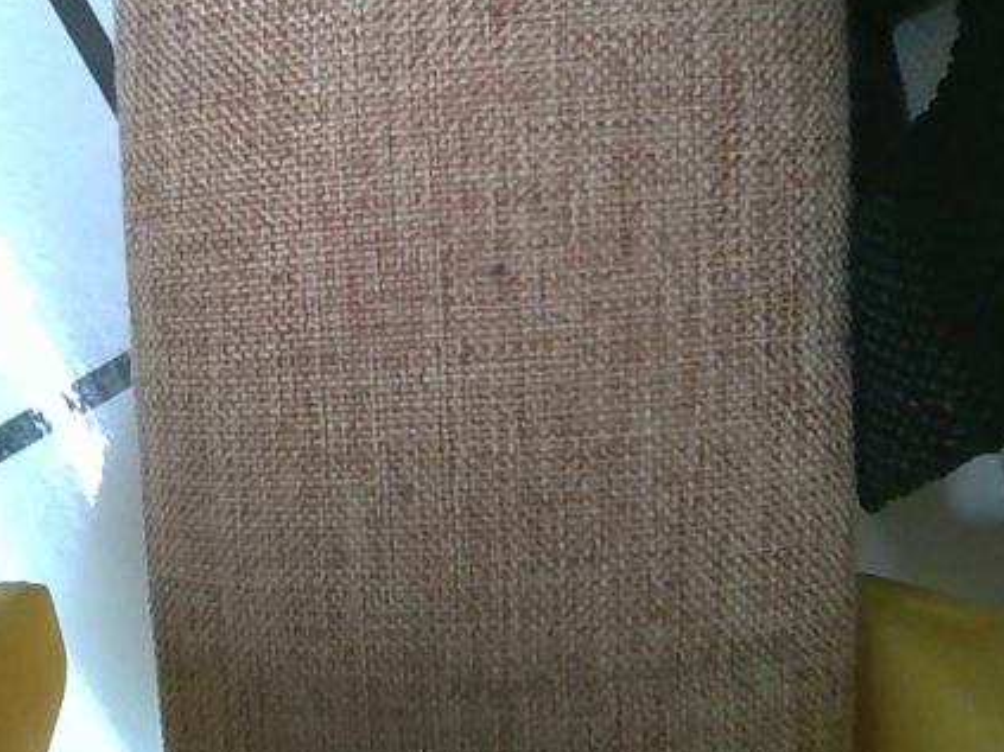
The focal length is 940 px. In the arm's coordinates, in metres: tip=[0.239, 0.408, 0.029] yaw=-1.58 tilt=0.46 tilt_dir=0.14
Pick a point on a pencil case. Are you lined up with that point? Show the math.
Pencil case: at (478, 181)
Where the gripper would land: (425, 630)
Gap right in the picture ~ 0.007 m
Gap up in the picture ~ 0.042 m
Picture right, in the arm's axes = (cos(yaw), sin(yaw)) = (cos(-1.58), sin(-1.58)) = (-0.009, -1.000)
Picture up, in the arm's axes = (-sin(yaw), cos(yaw)) = (1.000, -0.009)
Move = gap right * picture right + gap up * picture up = 0.007 * (-0.009, -1.000) + 0.042 * (1.000, -0.009) = (0.042, -0.007) m
Target = tip + move = (0.239, 0.408) + (0.042, -0.007) = (0.281, 0.401) m
Distance to move = sqrt(0.042**2 + (-0.007)**2) = 0.043 m
Lined up (within 0.02 m)? 0.043 >= 0.02, so no
